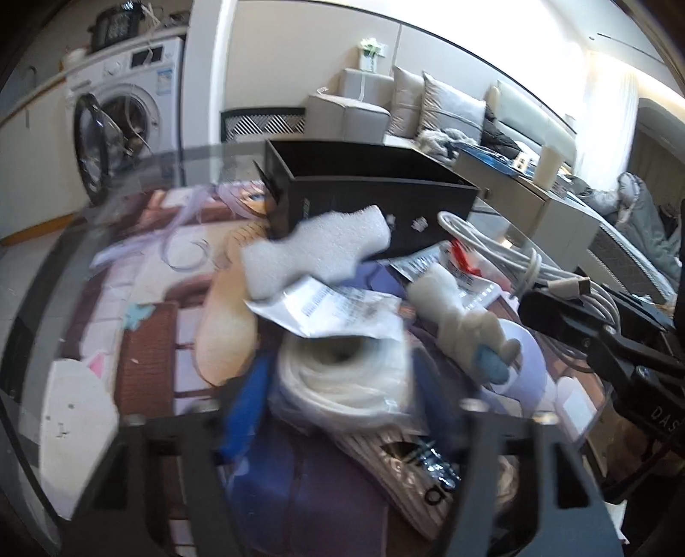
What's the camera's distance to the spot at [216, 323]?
15.1 cm

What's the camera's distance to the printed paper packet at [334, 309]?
12.7 cm

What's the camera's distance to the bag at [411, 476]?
8.1 cm

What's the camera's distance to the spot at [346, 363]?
10.9 cm

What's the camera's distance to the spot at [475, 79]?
135.2 cm

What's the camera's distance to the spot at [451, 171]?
23.5 cm

